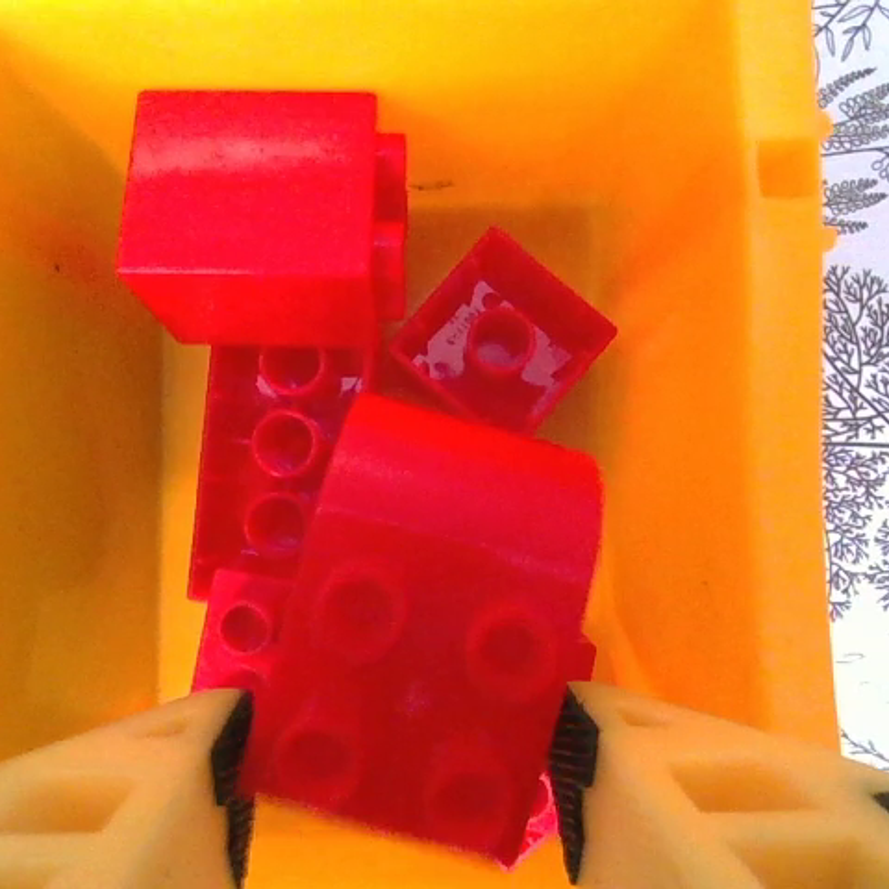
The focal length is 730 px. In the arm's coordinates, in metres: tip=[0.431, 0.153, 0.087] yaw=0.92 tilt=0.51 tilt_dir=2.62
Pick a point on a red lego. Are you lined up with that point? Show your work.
Red lego: pixel (436, 630)
Going straight down, the gripper lands at: (403, 719)
Error right in the picture ~ 0.005 m
Error up in the picture ~ 0.014 m
Picture right, in the arm's axes = (cos(yaw), sin(yaw)) = (cos(0.92), sin(0.92)) = (0.606, 0.796)
Picture up, in the arm's axes = (-sin(yaw), cos(yaw)) = (-0.796, 0.606)
Move = error right * picture right + error up * picture up = 0.005 * (0.606, 0.796) + 0.014 * (-0.796, 0.606) = (-0.008, 0.012) m
Goal = tip + move = (0.431, 0.153) + (-0.008, 0.012) = (0.423, 0.165) m
Distance to move = sqrt((-0.008)**2 + 0.012**2) = 0.014 m
Lined up (within 0.02 m)? 0.014 < 0.02, so yes
